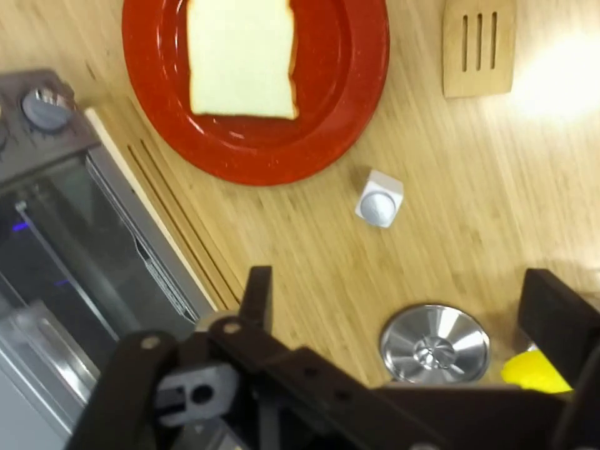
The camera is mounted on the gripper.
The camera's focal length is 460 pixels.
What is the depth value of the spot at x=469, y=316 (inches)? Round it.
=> 20 in.
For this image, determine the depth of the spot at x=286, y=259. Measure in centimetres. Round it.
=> 53 cm.
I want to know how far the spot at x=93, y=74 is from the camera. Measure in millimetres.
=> 503 mm.
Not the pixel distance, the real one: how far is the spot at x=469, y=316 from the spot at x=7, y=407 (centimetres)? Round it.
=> 44 cm.
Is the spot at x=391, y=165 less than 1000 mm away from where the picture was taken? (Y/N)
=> Y.
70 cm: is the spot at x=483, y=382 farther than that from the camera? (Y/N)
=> N.
